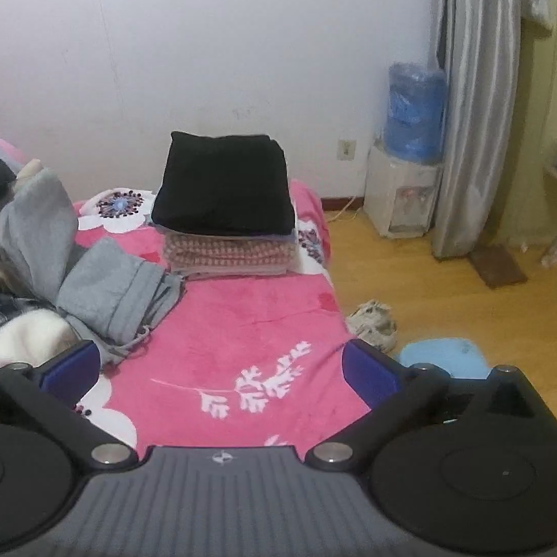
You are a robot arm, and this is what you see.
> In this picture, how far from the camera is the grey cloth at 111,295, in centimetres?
around 66.2 cm
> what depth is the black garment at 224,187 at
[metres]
around 0.703 m
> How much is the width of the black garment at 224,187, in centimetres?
around 24.3 cm
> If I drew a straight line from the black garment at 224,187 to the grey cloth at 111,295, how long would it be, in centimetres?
around 28.8 cm
